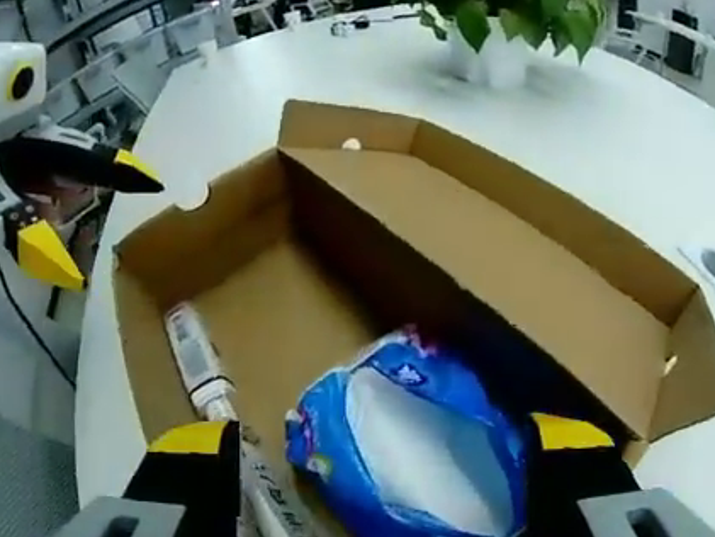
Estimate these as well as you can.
- Straight-line distance, the white spray bottle at (196, 356) to the soft blue-and-white plastic pack at (411, 449)?
- roughly 0.152 m
- Does the spot at (624, 288) appear closer to the camera than the spot at (546, 5) in this picture?
- yep
- Who's farther from the camera here, the soft blue-and-white plastic pack at (411, 449) or the open cardboard shoe box at (513, 262)?
- the open cardboard shoe box
- Is the spot at (578, 403) at a shallower depth than the spot at (284, 390)?
- yep
- Tell me how far into the scene the white spray bottle at (196, 356) sits, measured from the camera.
- roughly 0.215 m
